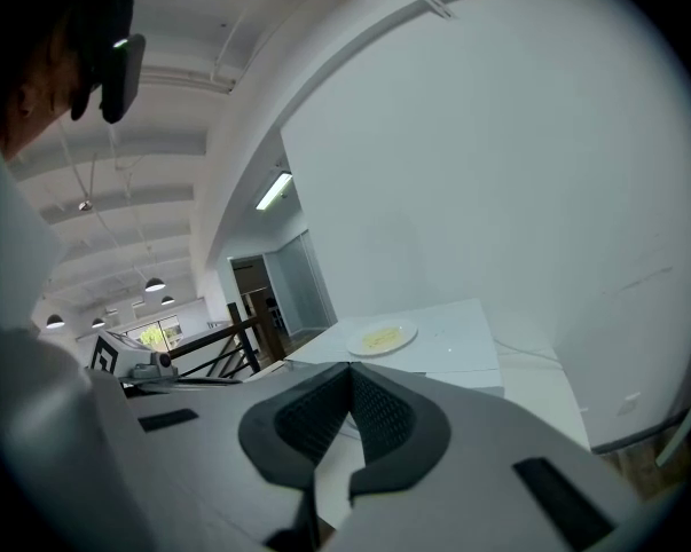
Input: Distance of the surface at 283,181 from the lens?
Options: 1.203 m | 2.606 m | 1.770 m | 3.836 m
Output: 2.606 m
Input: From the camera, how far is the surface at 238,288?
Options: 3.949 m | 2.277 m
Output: 3.949 m
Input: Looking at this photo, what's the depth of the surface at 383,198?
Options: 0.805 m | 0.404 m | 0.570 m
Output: 0.570 m
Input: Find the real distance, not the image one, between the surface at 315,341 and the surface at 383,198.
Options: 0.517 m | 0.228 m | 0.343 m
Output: 0.517 m
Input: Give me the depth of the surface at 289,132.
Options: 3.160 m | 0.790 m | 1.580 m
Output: 0.790 m
